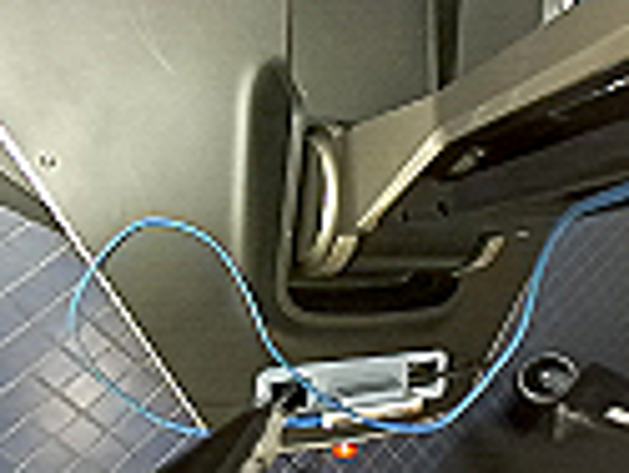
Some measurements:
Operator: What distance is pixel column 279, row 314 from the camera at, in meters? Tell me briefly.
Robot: The camera sees pixel column 279, row 314 at a depth of 0.404 m.
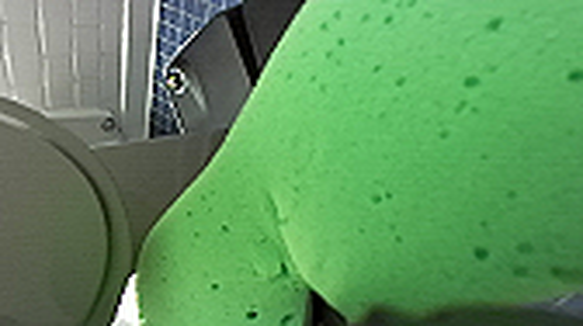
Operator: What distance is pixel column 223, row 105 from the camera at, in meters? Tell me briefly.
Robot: The camera sees pixel column 223, row 105 at a depth of 0.590 m.
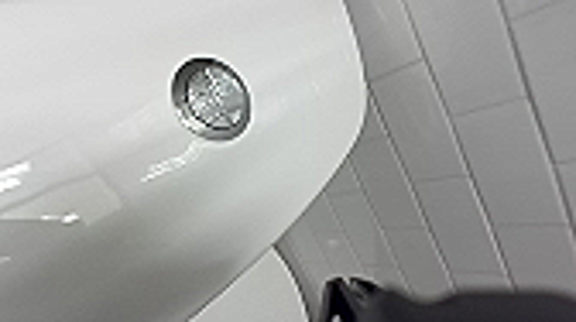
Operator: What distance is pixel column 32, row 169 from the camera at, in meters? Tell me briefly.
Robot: The camera sees pixel column 32, row 169 at a depth of 0.138 m.
